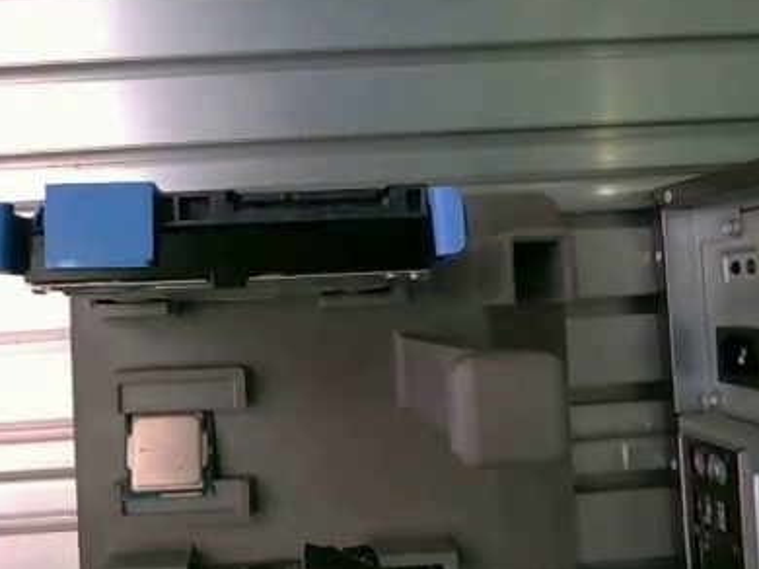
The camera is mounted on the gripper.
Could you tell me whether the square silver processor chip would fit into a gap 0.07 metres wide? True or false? true
